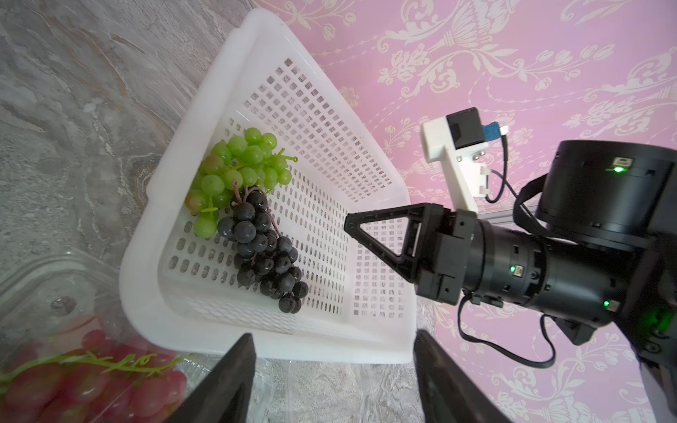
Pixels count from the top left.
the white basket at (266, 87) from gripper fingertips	10.0 inches.
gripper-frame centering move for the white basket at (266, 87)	Left 3.0 inches, up 3.2 inches.
